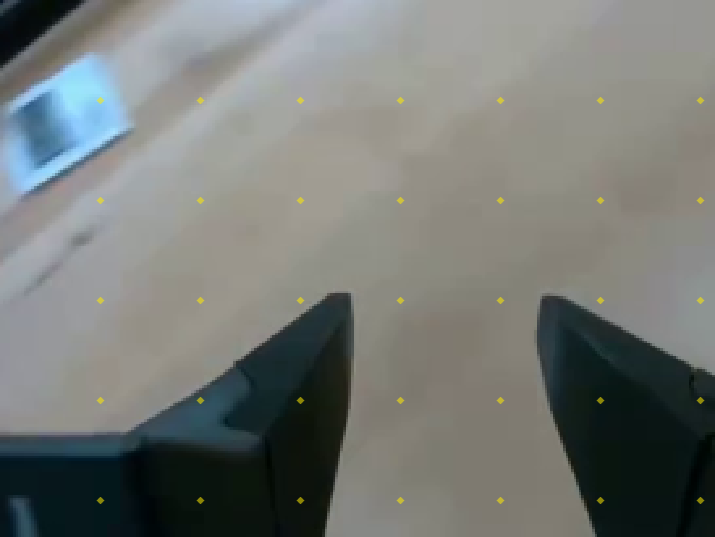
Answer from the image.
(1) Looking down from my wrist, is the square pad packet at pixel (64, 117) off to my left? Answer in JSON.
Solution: {"value": true}
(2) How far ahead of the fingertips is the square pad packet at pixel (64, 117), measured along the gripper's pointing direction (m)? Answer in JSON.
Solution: {"value_m": 0.170}
